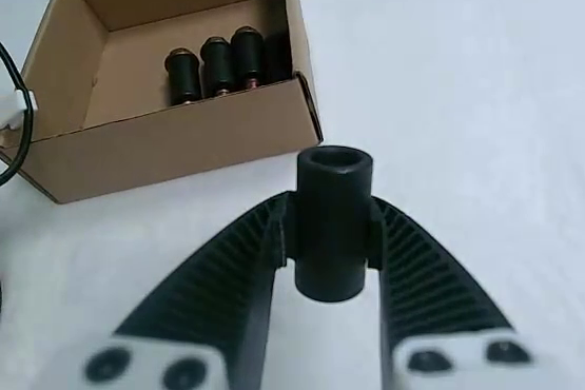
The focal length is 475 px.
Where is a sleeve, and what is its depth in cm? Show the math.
Location: (333, 233)
Edges: (335, 302), (340, 146)
Apparent size = √((340 - 335)² + (302 - 146)²) = 156 px
Physical size ≈ 4.3 cm
Distance from the camera = focal length × physical size / apparent size = 475 × 4.3 / 156 = 13.1 cm
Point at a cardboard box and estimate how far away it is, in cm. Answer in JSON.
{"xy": [169, 150], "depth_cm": 23.3}
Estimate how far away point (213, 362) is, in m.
0.074
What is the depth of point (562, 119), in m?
0.234
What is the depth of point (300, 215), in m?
0.129
